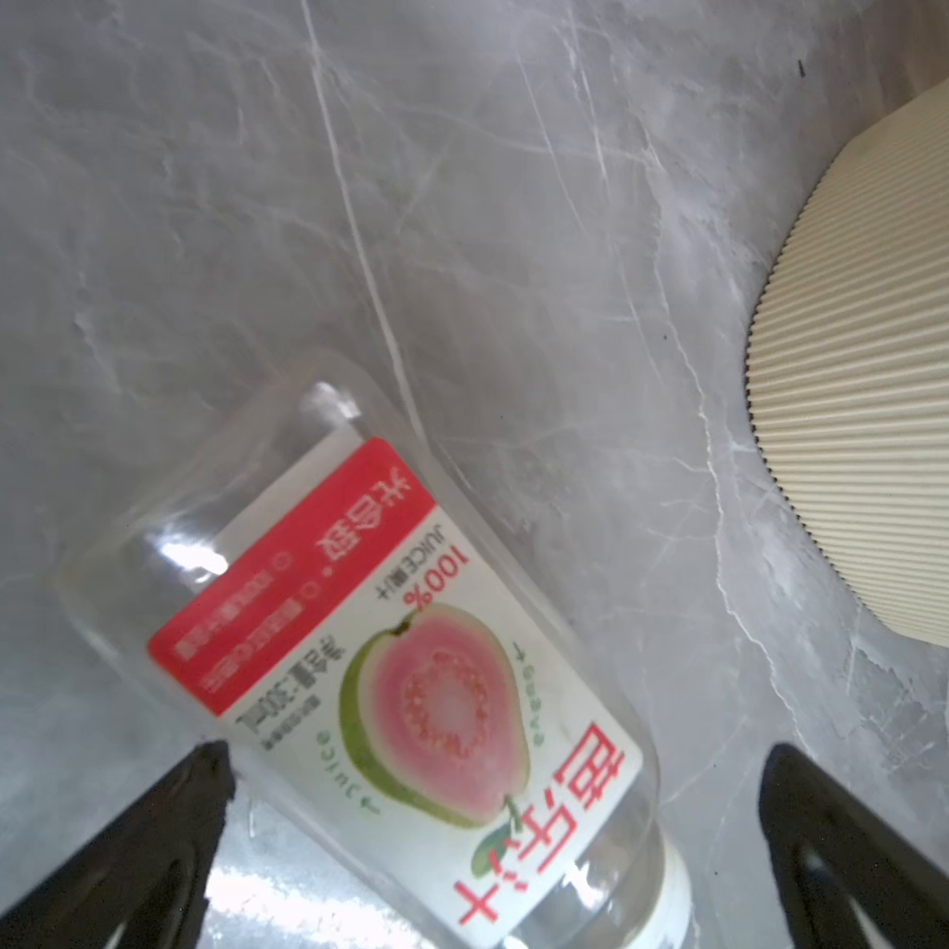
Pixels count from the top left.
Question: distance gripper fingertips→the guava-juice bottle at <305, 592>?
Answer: Distance is 0.045 meters.

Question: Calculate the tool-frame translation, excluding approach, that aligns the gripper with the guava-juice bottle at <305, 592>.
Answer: It's 0.032 meters left and 0.029 meters up.

